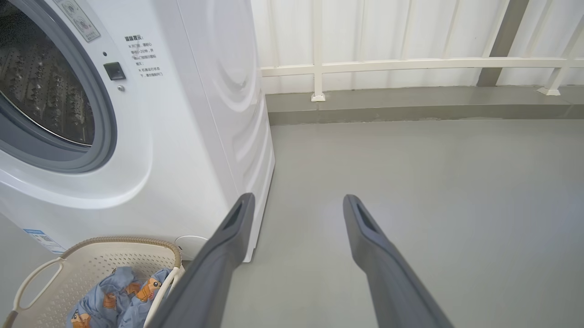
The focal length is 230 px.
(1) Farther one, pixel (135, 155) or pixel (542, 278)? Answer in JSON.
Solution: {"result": "pixel (542, 278)"}
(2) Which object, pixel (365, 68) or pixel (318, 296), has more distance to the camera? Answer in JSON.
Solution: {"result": "pixel (365, 68)"}
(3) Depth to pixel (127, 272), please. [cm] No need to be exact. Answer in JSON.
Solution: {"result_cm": 46}
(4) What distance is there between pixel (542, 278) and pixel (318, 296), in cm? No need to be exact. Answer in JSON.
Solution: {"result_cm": 47}
